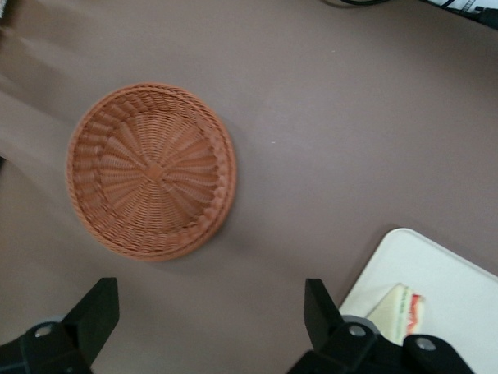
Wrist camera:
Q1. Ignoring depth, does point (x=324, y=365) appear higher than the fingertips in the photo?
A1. No.

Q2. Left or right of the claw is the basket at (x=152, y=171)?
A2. Should be left.

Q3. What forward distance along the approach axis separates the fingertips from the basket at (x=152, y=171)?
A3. Something like 40.7 cm.

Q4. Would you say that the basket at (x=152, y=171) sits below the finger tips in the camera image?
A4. No.

